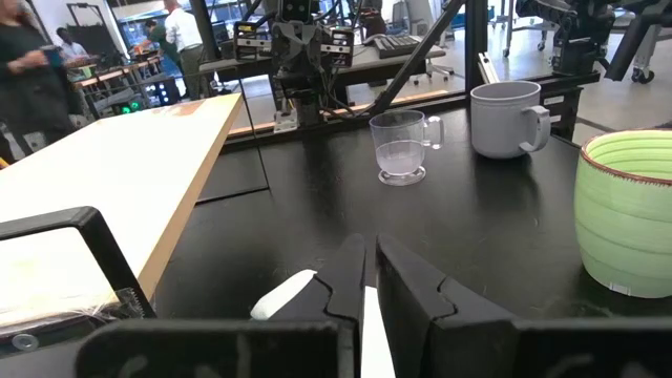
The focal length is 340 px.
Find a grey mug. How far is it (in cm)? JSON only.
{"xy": [506, 118], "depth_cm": 43.4}
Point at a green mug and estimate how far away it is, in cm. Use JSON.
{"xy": [625, 211], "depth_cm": 21.4}
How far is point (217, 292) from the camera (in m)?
0.333
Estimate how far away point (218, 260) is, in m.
0.379
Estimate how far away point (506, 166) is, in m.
0.461
